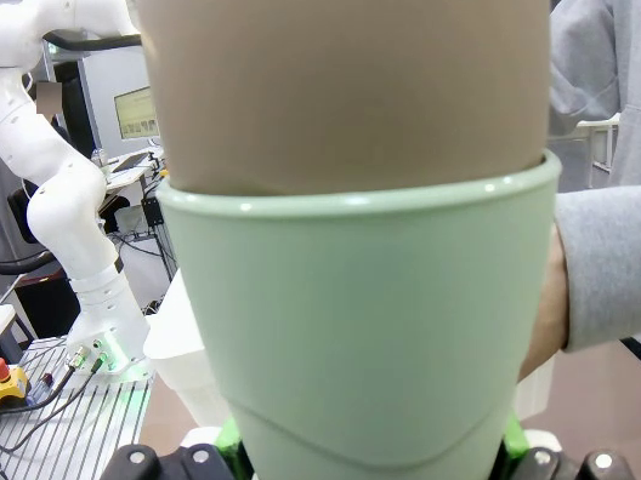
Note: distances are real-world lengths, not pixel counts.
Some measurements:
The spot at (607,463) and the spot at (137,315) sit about 87.9 centimetres from each other.
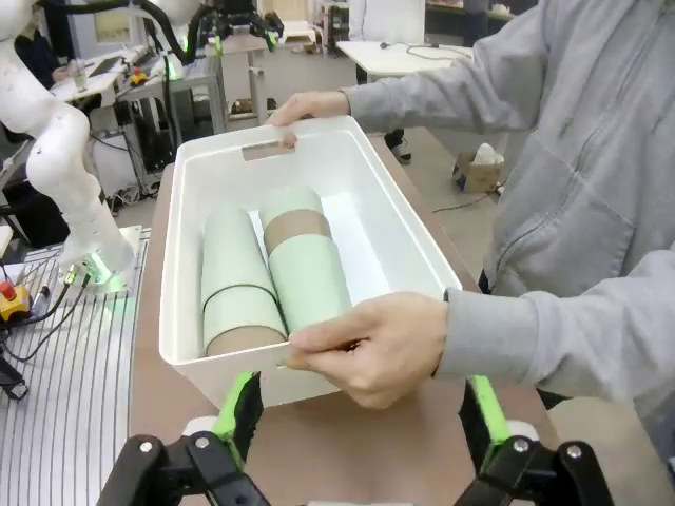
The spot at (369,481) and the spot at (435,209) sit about 203.9 centimetres from each other.
